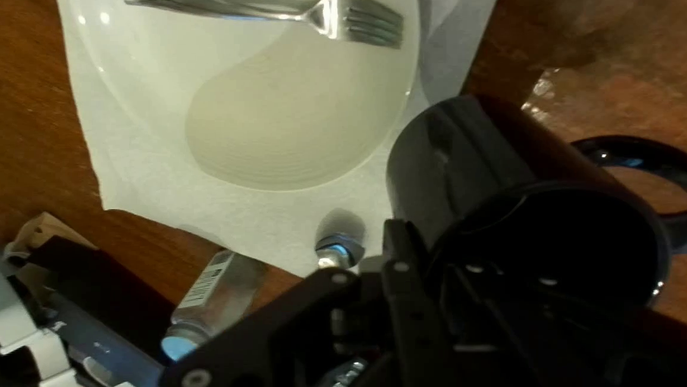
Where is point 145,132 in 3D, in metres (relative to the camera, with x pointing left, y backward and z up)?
(0.153, -0.334, 0.047)

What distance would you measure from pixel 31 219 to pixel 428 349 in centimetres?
51.8

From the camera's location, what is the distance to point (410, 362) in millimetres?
81

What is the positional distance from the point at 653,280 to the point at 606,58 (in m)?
0.14

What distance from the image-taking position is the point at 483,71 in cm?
25.9

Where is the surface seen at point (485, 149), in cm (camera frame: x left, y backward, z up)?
(-4.8, -15.0, 1.5)

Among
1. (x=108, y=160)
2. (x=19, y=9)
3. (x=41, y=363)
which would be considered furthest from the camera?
(x=41, y=363)

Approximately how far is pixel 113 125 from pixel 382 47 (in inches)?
9.06

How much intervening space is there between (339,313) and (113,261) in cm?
44.2

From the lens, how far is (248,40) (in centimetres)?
27.8

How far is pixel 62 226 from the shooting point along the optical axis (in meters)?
0.46

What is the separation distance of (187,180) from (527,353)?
32.5 cm

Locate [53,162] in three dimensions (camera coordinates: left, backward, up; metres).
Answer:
(0.274, -0.407, 0.029)

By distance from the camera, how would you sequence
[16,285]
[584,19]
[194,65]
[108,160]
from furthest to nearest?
[16,285]
[108,160]
[194,65]
[584,19]

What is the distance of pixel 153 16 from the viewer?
28.1 cm

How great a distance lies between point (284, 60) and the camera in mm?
279

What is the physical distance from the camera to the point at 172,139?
0.32 m

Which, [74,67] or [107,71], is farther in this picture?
[74,67]

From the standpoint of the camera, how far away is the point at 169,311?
0.49 m

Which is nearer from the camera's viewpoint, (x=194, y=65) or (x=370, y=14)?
(x=370, y=14)

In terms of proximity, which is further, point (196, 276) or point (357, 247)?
point (196, 276)

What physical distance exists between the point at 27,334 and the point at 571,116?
20.10 inches

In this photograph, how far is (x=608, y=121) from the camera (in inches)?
10.21
